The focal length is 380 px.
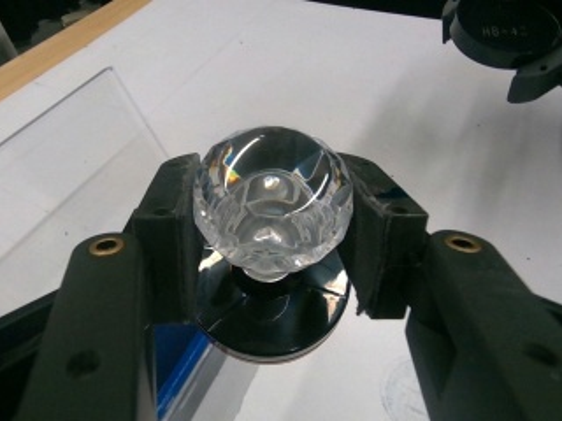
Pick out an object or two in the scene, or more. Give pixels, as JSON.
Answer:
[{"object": "clear faceted knob", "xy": [273, 206]}]

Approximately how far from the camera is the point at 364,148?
307 mm

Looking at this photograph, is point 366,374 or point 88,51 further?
point 88,51

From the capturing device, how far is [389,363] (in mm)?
201

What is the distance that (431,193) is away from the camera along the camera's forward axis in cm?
27.8

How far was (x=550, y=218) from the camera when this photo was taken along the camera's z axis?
0.870 feet

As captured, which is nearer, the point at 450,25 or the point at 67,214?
the point at 450,25

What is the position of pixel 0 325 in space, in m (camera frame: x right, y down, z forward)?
(-0.049, 0.020, 0.062)

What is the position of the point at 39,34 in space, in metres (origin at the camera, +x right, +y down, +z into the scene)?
(-1.201, -0.881, 1.785)

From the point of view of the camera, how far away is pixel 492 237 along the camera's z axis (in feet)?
0.835

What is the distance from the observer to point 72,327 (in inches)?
2.10

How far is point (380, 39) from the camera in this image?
419 millimetres

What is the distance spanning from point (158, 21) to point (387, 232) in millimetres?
473

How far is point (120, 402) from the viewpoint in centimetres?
4.4

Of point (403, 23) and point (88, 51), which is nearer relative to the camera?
point (88, 51)

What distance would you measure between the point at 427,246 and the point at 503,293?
1.7cm

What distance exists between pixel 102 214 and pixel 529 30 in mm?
274
